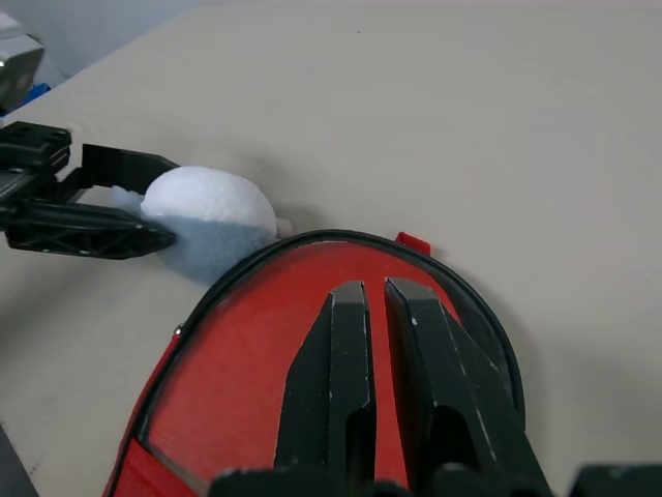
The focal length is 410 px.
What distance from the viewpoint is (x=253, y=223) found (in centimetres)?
23.5

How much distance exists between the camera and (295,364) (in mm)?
69

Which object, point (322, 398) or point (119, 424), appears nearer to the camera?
point (322, 398)

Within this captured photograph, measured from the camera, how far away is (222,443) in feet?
0.61

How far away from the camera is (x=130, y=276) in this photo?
28.9 centimetres

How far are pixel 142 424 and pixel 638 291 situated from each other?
0.830 ft

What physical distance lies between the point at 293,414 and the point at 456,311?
0.520 feet

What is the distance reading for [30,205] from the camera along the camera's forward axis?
0.658ft

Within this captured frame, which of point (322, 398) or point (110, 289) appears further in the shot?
point (110, 289)

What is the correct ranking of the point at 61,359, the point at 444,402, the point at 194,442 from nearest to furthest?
the point at 444,402
the point at 194,442
the point at 61,359

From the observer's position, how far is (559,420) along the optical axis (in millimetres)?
173

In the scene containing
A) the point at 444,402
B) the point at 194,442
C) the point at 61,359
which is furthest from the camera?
the point at 61,359

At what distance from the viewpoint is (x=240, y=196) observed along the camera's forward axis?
0.23 metres

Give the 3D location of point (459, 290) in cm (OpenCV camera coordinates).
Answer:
(6.9, 2.1, 20.8)

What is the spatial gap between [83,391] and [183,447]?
0.10 meters

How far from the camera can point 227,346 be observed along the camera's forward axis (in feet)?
0.70

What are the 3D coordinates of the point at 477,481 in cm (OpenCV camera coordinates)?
(2.0, 3.1, 5.3)

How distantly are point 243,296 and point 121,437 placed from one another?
100 mm

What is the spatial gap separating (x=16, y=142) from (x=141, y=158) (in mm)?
69

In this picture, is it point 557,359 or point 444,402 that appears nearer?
point 444,402

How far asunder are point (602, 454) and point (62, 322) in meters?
0.32

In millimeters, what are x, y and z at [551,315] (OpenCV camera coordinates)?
(113, 33, 201)

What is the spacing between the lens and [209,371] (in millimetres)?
207
